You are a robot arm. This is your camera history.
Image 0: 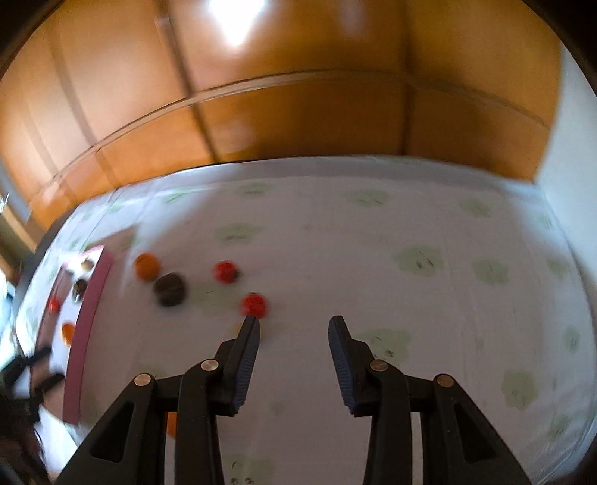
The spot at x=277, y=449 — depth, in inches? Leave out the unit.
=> 5.7
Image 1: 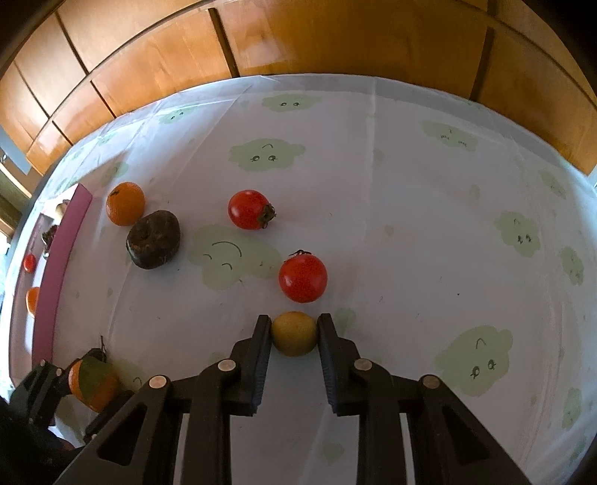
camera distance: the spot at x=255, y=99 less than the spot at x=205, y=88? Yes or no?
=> Yes.
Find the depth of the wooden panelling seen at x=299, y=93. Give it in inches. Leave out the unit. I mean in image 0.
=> 12.2
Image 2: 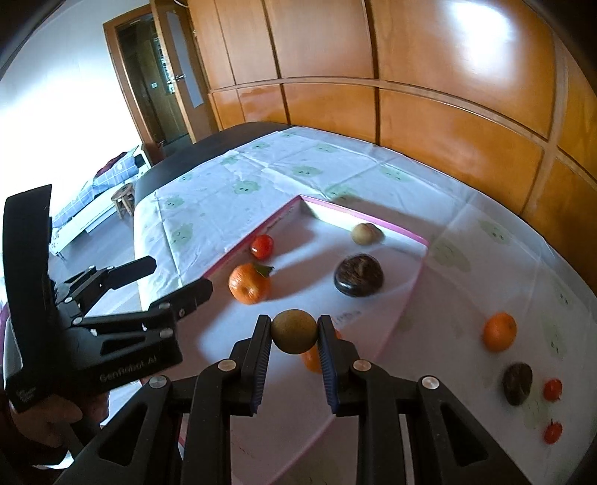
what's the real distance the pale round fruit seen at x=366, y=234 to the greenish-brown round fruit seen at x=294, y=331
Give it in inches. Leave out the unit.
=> 7.0
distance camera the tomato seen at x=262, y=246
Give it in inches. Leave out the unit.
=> 10.3
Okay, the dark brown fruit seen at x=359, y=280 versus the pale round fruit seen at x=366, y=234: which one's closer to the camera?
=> dark brown fruit
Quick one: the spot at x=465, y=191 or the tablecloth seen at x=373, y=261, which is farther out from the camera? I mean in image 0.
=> spot at x=465, y=191
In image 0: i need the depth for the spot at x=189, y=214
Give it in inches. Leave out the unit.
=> 13.5
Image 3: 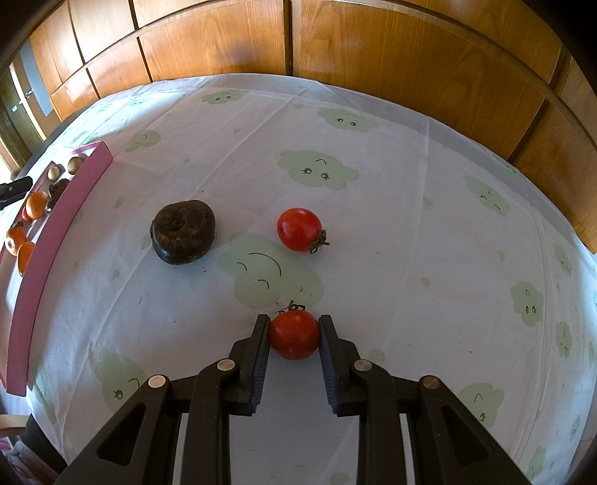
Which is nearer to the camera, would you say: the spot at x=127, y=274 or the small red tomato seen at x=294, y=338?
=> small red tomato seen at x=294, y=338
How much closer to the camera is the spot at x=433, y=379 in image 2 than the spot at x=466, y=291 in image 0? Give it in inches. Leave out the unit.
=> 5.4
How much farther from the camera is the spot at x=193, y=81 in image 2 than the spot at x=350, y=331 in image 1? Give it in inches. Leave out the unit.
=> 64.4
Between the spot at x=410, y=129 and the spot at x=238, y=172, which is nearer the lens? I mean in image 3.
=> spot at x=238, y=172
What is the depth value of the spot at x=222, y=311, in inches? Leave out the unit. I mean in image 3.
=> 5.0
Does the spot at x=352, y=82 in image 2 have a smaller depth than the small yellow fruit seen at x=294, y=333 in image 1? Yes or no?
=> No.
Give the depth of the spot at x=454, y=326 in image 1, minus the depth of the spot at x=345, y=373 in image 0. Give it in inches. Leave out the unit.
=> 1.2
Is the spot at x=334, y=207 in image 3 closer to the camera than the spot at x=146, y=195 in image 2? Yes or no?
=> Yes.
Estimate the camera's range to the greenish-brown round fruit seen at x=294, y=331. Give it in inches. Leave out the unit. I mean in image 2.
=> 4.2
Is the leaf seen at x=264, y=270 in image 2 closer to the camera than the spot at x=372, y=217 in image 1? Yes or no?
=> No.
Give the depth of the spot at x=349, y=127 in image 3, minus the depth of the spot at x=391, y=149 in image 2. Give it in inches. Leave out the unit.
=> -10.1
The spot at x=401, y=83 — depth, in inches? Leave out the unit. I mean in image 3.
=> 8.7
